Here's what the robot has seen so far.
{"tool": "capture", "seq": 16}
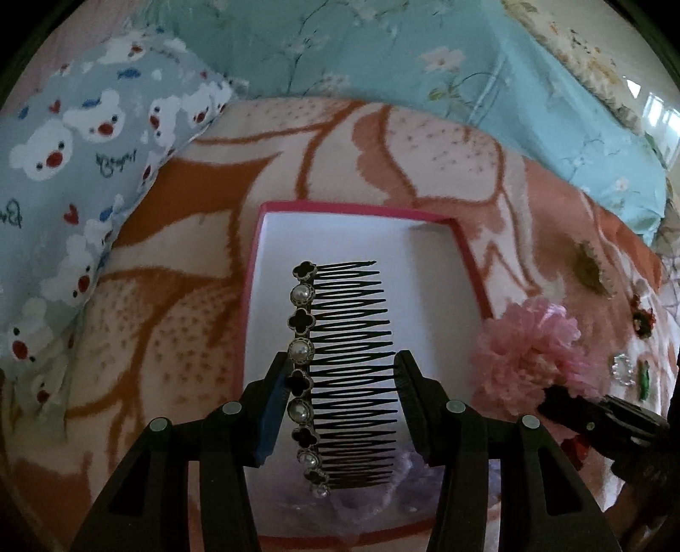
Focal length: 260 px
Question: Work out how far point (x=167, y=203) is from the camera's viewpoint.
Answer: 277 mm

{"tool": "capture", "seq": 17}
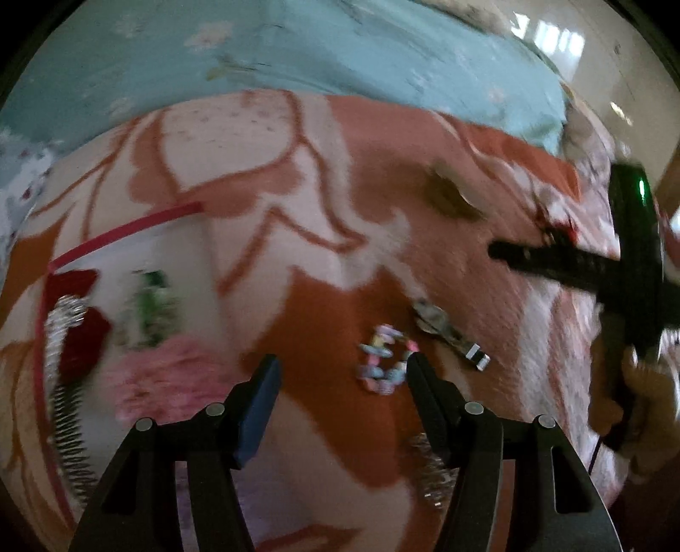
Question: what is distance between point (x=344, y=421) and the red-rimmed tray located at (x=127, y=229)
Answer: 283 mm

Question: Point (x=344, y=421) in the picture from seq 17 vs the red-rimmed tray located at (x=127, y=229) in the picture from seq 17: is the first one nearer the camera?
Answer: Yes

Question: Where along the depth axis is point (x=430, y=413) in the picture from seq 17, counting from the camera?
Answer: 84 mm

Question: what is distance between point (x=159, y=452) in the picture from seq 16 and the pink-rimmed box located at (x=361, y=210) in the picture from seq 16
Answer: 280 mm

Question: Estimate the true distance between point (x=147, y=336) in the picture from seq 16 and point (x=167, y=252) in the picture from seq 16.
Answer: 98 mm

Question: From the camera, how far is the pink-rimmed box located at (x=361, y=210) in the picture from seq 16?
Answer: 287 mm

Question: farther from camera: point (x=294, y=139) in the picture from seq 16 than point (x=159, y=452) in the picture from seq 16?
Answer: Yes

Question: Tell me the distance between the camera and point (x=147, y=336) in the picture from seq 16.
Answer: 201 mm

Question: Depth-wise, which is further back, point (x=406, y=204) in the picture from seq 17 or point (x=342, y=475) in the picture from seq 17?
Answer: Point (x=406, y=204) in the picture from seq 17

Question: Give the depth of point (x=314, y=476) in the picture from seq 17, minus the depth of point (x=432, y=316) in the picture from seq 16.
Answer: -98 mm

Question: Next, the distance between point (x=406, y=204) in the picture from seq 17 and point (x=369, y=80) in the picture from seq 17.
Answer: 276 mm

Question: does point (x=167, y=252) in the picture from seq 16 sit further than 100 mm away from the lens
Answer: Yes

